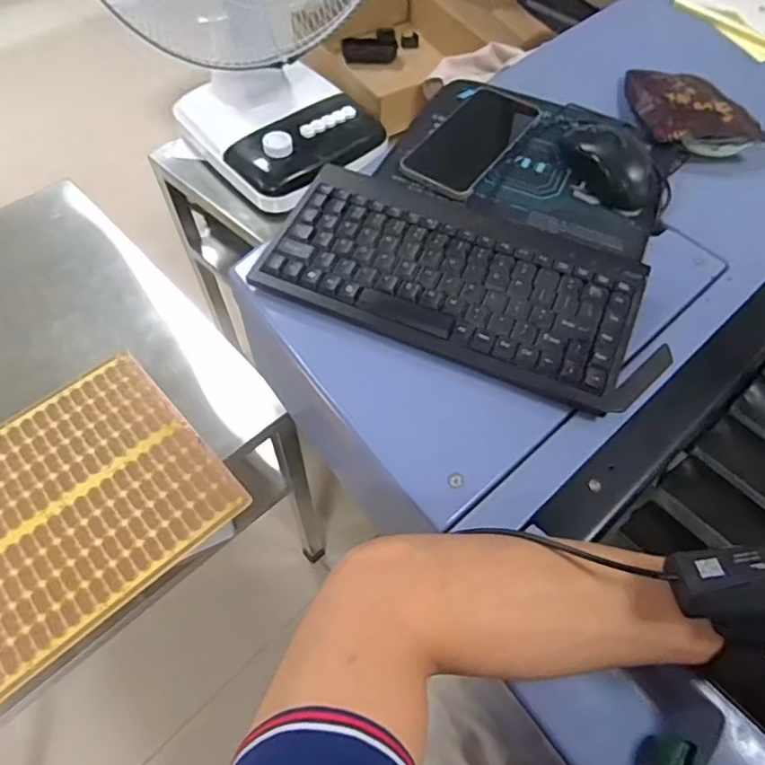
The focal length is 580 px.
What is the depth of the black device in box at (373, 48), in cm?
116.4
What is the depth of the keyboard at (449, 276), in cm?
48.3
